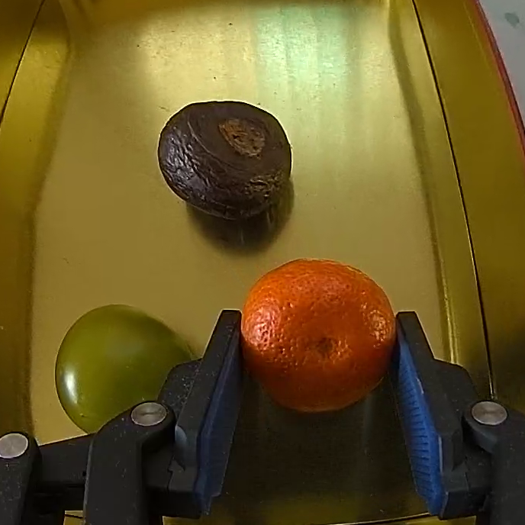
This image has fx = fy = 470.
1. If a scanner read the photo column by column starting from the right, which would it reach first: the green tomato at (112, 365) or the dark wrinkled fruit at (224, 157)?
The dark wrinkled fruit.
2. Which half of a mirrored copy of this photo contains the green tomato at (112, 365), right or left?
Right.
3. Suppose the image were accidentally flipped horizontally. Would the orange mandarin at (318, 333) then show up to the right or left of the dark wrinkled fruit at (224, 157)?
Left.
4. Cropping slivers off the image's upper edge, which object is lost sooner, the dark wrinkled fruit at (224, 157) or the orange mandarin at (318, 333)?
The dark wrinkled fruit.
